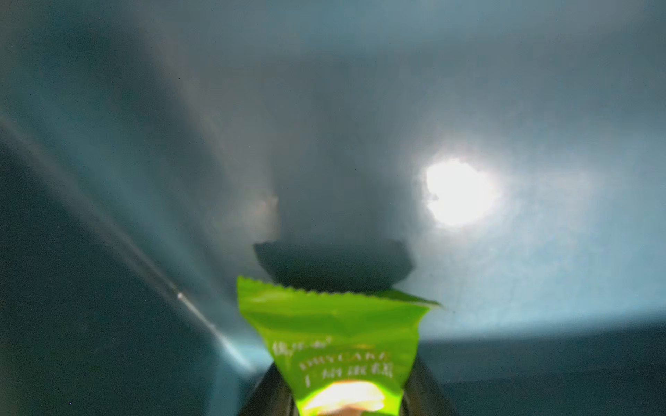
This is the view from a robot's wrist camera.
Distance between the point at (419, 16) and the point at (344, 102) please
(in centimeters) That's roughly 1.9 cm.
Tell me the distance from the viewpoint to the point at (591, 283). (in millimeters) 78 mm.
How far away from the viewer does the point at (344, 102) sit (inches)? It's about 2.0 in away.
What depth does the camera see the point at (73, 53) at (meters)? Roughly 0.047 m from the viewpoint.
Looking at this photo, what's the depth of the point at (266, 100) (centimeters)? Roughly 5.0 cm.
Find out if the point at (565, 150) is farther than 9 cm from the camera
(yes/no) No.
